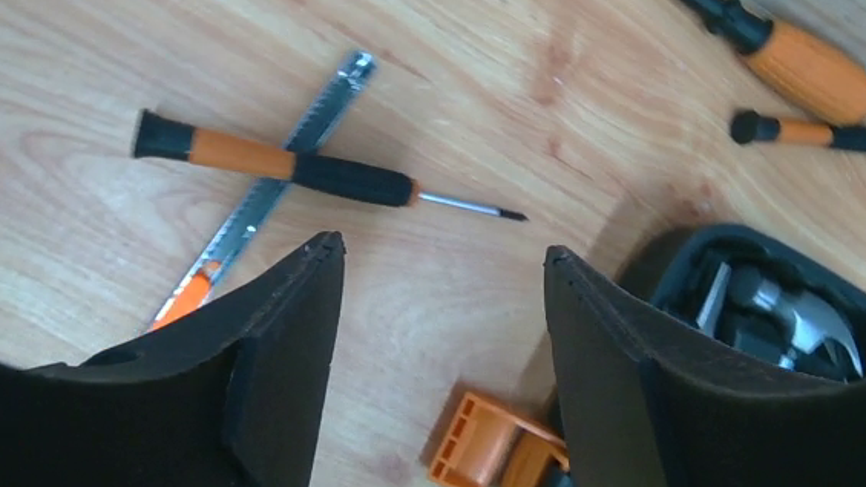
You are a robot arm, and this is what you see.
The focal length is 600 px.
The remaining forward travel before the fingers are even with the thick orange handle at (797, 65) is 11.9 cm.
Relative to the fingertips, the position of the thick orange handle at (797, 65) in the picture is higher.
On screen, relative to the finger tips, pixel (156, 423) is lower.
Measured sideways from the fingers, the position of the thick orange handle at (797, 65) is 14.6 cm to the right.
